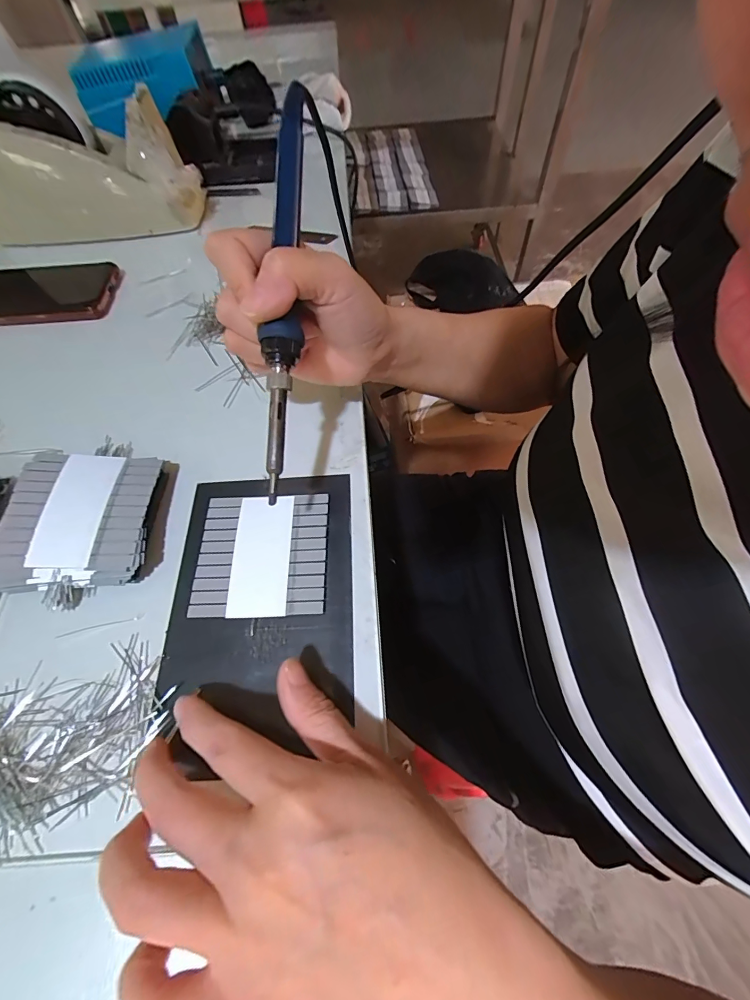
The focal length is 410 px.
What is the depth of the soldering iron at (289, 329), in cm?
20.7
